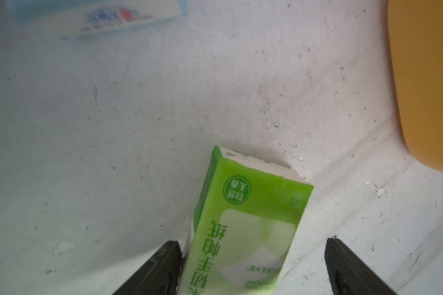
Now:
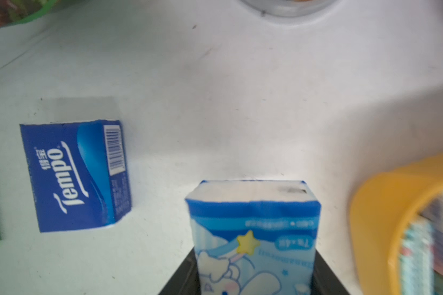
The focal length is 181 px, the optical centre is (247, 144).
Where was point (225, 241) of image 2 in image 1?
moved
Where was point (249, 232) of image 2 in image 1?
moved
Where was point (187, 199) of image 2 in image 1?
moved
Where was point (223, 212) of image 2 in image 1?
moved
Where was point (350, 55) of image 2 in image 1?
out of view
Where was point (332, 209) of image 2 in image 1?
[365, 1]
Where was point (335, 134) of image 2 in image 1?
out of view
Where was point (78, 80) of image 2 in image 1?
out of view
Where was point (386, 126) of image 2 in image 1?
out of view
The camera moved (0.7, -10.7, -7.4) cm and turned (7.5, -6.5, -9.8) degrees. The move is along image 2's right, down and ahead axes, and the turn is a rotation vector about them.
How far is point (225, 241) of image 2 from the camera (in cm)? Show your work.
In image 1: it moved, so can't triangulate
Depth ≈ 6.8 cm
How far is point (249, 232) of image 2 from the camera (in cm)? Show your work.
In image 1: it moved, so can't triangulate
Depth ≈ 6.7 cm
